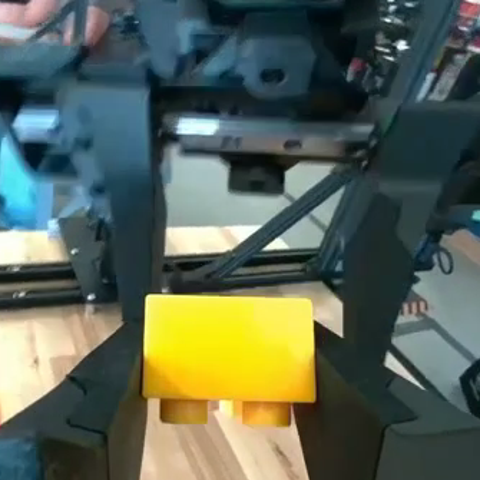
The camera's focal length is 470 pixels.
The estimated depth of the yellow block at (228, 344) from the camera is 9.3 cm.
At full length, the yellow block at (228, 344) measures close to 3.3 cm.
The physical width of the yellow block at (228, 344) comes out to 2.0 cm.
